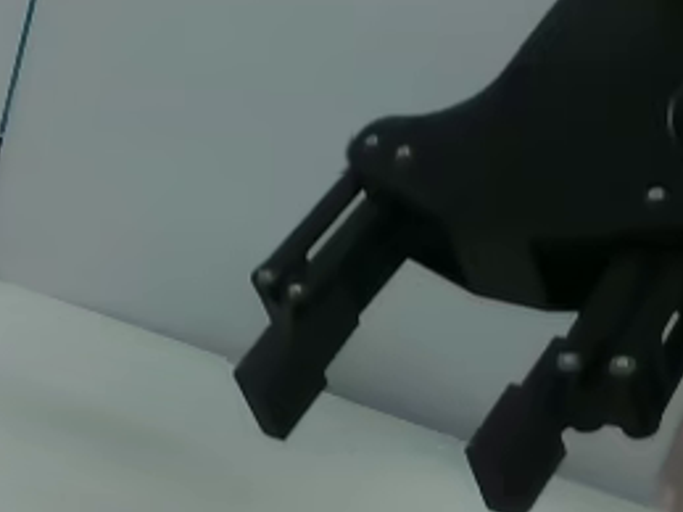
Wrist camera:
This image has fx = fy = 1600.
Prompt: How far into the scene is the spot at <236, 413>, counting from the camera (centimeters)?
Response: Its depth is about 81.1cm.

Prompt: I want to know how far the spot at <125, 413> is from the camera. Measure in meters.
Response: Approximately 0.764m.

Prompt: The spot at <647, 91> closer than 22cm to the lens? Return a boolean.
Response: False

